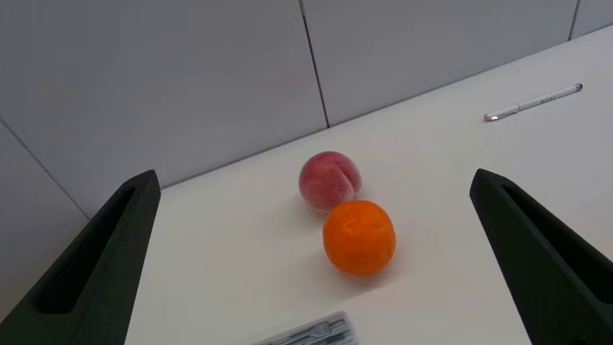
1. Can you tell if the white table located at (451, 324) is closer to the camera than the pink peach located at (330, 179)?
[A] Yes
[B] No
[A]
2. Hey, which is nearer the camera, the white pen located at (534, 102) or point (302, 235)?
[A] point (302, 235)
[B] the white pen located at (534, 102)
[A]
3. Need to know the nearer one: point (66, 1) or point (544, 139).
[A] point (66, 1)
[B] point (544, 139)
[A]
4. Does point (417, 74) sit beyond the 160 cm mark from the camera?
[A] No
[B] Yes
[A]
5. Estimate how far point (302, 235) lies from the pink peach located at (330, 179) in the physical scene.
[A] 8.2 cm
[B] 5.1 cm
[A]
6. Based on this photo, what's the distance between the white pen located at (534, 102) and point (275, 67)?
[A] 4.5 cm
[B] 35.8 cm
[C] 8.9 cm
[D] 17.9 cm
[B]
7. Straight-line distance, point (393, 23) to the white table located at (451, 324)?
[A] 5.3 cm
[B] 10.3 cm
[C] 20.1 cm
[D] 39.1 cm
[D]
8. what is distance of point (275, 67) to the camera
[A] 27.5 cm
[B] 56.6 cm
[B]
